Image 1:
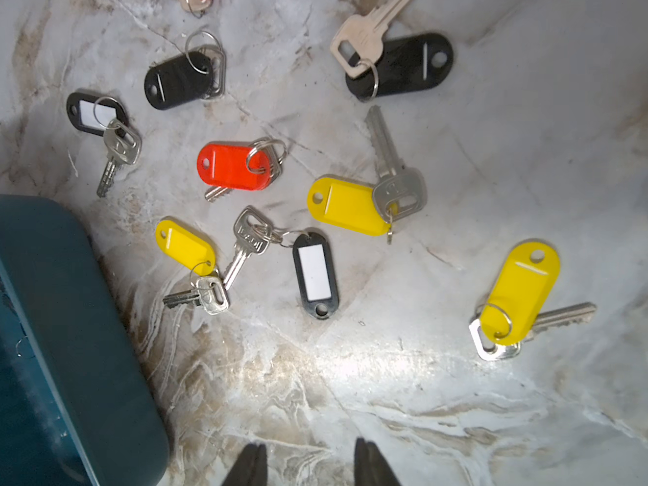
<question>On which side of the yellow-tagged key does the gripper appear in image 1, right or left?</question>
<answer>left</answer>
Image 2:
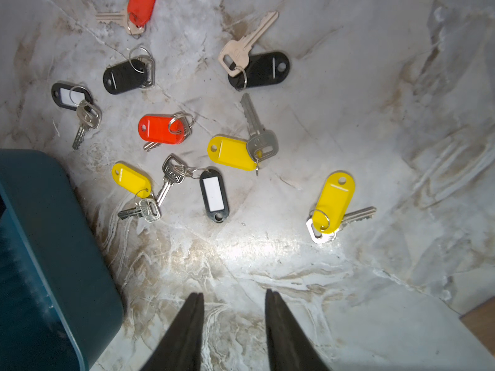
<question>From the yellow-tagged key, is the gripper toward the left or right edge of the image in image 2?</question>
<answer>right</answer>
